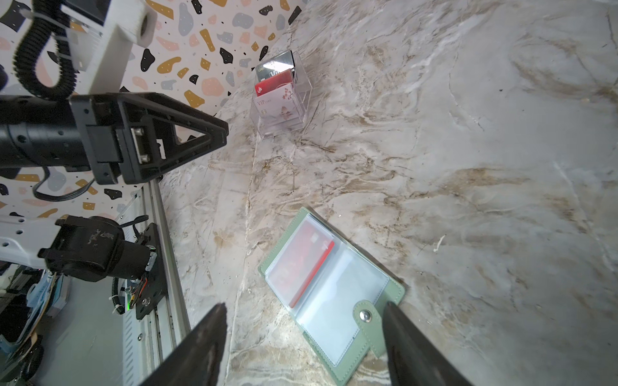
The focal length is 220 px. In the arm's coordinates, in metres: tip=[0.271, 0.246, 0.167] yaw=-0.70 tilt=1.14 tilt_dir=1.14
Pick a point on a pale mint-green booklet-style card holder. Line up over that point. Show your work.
Pale mint-green booklet-style card holder: at (333, 290)
Spot straight below the gripper: (374, 330)
Offset right in the image ≈ -0.039 m
Offset up in the image ≈ 0.036 m
Image right, in the arm's axes = (cos(yaw), sin(yaw)) = (cos(-0.70), sin(-0.70)) = (0.765, -0.644)
Image up, in the arm's axes = (-sin(yaw), cos(yaw)) = (0.644, 0.765)
Move = offset right · image right + offset up · image up = -0.039 · (0.765, -0.644) + 0.036 · (0.644, 0.765) = (-0.007, 0.053) m
Target = tip + move = (0.271, 0.246) + (-0.007, 0.053) = (0.264, 0.299) m
Length of the move = √((-0.007)² + 0.053²) = 0.053 m
Lined up before moving (within 0.02 m)? 0.053 ≥ 0.02, so no
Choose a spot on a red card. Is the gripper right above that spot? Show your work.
Red card: at (284, 78)
Spot straight below the gripper: (374, 330)
Offset right in the image ≈ -0.081 m
Offset up in the image ≈ 0.367 m
Image right, in the arm's axes = (cos(yaw), sin(yaw)) = (cos(-0.70), sin(-0.70)) = (0.765, -0.644)
Image up, in the arm's axes = (-sin(yaw), cos(yaw)) = (0.644, 0.765)
Move = offset right · image right + offset up · image up = -0.081 · (0.765, -0.644) + 0.367 · (0.644, 0.765) = (0.174, 0.333) m
Target = tip + move = (0.271, 0.246) + (0.174, 0.333) = (0.445, 0.579) m
Length of the move = √(0.174² + 0.333²) = 0.376 m
Lined up (within 0.02 m)? 0.376 ≥ 0.02, so no
